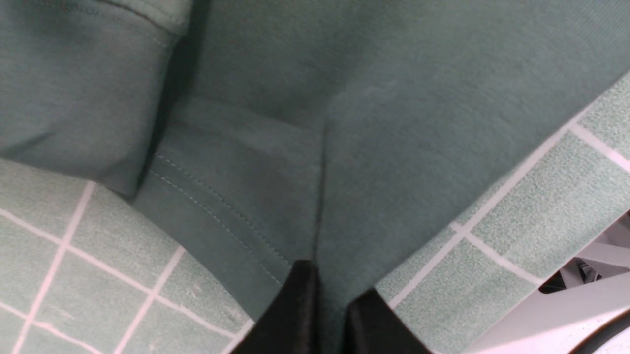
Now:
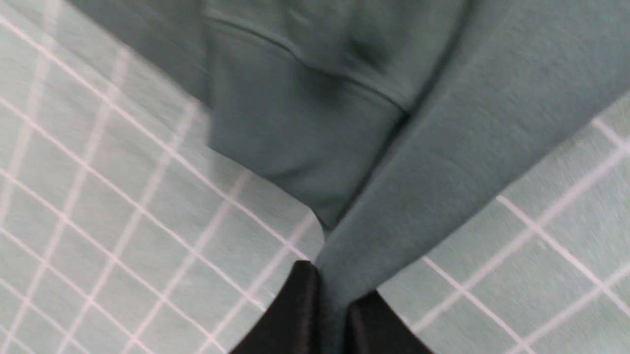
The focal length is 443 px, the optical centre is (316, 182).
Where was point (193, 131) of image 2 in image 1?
out of view
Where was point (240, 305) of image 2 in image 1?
[26, 338]
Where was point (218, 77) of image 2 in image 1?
out of view
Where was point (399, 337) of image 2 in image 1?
on the gripper
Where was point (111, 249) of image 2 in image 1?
out of view
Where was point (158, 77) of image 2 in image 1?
out of view
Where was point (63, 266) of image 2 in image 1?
out of view
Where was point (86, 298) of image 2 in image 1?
out of view
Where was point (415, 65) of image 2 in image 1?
out of view
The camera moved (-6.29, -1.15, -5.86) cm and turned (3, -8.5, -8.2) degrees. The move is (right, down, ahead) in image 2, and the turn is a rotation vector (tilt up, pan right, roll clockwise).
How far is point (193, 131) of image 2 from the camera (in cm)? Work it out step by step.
In image 1: out of view, so can't triangulate
Depth by eye ≈ 23.5 cm
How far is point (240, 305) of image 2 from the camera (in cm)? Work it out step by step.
In image 1: (26, 338)
Lens distortion: small
Corrected for the turn = (26, 338) rotated by (-3, 8.5, 8.2) degrees = (89, 314)
Parallax in x = 89 - 240 = -151 px
Pixels from centre = 89 - 316 = -227 px
Depth = (focal length · move right - pixels from centre · move ahead) / parallax = (443 · (-6.29) - (-227) · (-5.86)) / (-151) = (-2786.47 - 1330.22) / (-151) = -4116.69 / (-151) = 27.3 cm
